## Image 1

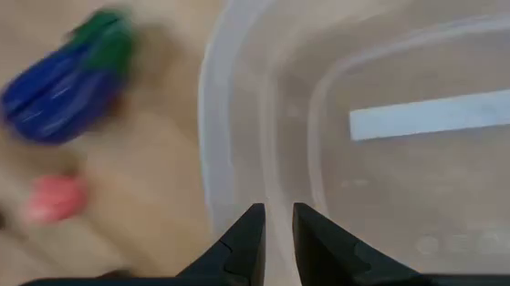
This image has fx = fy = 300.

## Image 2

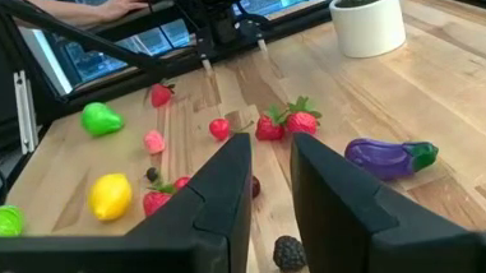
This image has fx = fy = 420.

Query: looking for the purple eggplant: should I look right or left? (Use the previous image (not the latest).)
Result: left
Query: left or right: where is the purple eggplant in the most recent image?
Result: right
